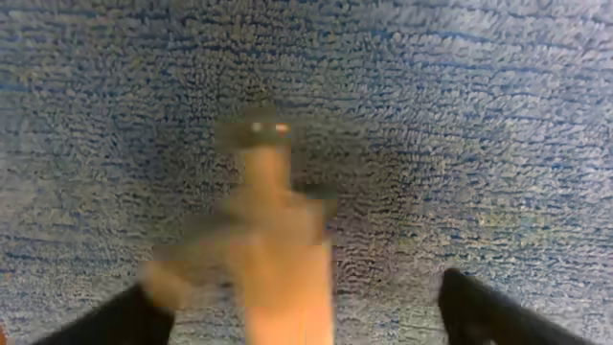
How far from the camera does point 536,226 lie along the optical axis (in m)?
0.12

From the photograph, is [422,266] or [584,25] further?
[422,266]

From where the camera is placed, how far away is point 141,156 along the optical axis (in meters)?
0.12

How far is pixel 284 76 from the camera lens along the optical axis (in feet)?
0.34

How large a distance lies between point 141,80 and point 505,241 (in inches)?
5.79

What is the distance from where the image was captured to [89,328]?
6.6cm

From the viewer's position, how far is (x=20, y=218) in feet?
0.41

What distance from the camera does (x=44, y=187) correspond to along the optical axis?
0.12 m

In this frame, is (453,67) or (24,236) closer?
(453,67)

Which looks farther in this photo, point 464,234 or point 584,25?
point 464,234

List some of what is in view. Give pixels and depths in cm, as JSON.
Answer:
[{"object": "pipette", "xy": [264, 171], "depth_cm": 11.1}]

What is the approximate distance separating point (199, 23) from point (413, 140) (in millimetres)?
81

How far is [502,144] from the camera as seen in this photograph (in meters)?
0.11

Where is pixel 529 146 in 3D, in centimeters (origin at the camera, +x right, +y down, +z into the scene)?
(7.9, -1.0, 10.6)

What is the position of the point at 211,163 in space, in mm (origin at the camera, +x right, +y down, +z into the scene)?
(-33, -4, 115)

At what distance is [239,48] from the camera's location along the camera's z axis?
0.10 meters

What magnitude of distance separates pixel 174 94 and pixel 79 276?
94 mm

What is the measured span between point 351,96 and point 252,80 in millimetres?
34
